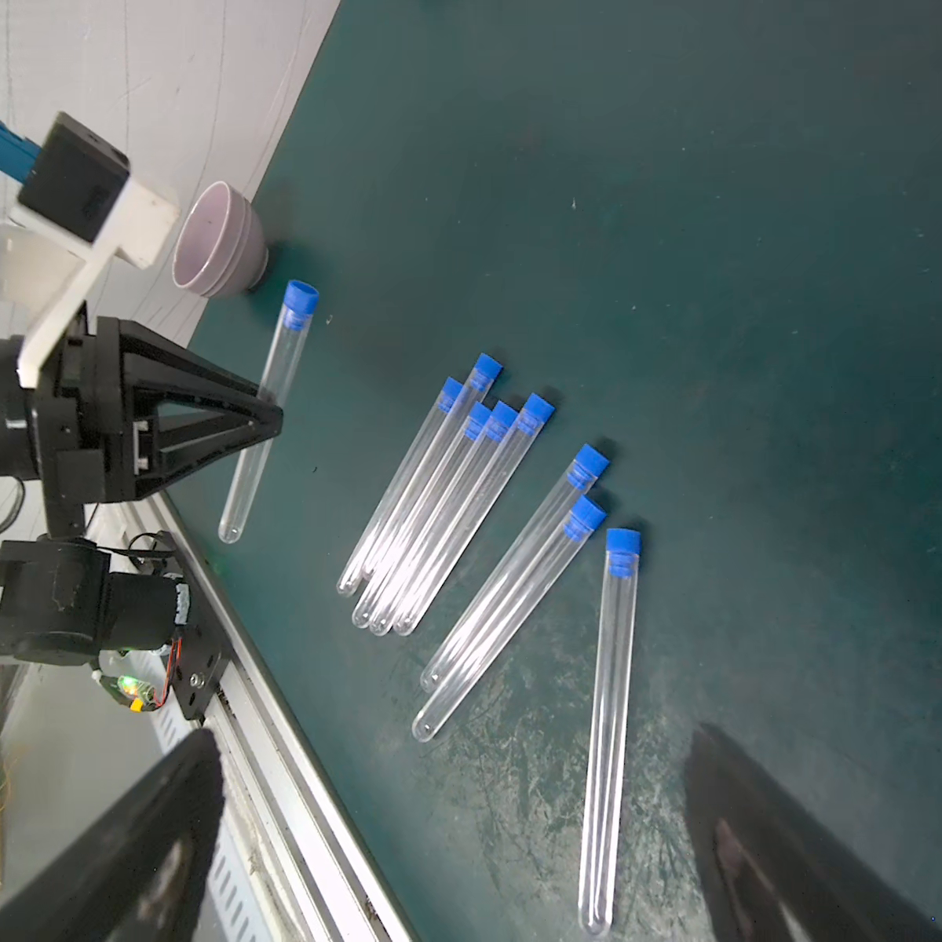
- lateral gap from the gripper to the test tube near (x=293, y=322): Left 79 mm
- camera range to the test tube near (x=293, y=322): 271 mm
- Up or down in image to aim the jaws at the test tube near (x=293, y=322): Up
